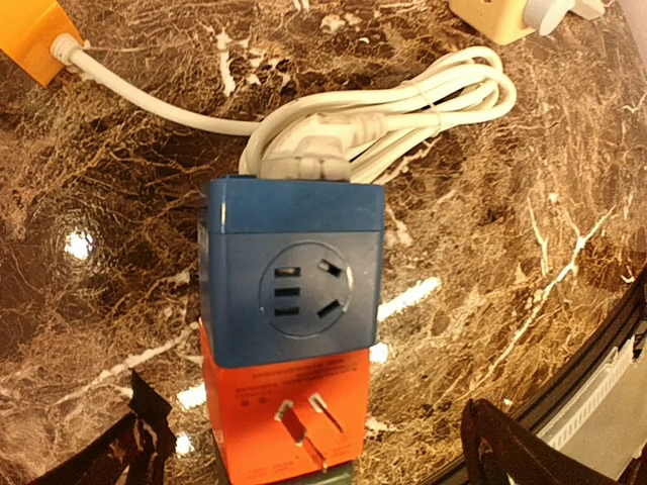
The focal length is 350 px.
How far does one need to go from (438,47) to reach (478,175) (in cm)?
9.4

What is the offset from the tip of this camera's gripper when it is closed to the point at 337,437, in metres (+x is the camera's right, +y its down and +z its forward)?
(0.007, 0.025, 0.035)

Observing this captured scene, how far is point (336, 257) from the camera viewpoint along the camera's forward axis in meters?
0.109

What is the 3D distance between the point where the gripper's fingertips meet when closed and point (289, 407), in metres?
0.028

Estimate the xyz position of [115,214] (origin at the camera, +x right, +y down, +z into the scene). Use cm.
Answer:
(-9.8, -1.4, 15.1)

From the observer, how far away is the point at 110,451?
2.42 inches

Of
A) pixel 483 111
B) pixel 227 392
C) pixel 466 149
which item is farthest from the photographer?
pixel 466 149

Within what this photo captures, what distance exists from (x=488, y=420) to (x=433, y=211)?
147 millimetres

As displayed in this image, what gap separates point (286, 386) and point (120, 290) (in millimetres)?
99

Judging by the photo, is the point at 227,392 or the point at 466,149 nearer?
the point at 227,392

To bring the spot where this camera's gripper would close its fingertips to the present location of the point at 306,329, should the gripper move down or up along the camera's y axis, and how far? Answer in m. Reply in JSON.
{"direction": "up", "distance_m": 0.027}

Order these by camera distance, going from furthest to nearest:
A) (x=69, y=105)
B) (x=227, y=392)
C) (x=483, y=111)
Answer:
(x=483, y=111) > (x=69, y=105) > (x=227, y=392)

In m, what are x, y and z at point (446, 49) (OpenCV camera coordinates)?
(0.092, -0.137, 0.206)

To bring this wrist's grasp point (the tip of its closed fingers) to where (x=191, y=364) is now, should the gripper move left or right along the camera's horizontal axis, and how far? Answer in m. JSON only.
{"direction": "left", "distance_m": 0.067}

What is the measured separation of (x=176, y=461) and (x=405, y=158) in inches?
8.91

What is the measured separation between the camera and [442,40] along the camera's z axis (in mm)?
205

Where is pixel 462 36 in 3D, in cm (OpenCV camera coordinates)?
(11.0, -15.4, 21.1)

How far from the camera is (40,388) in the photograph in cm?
13.9

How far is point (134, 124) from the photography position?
15.1 cm

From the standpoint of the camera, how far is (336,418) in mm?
126

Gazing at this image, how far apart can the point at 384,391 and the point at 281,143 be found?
16.3 centimetres

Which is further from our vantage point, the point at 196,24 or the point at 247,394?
the point at 196,24

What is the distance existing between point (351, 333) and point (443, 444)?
0.185 m

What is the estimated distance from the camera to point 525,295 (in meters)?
0.240

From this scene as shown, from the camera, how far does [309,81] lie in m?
0.178

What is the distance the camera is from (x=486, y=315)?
22.7 centimetres

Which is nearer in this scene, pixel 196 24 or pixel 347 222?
pixel 347 222
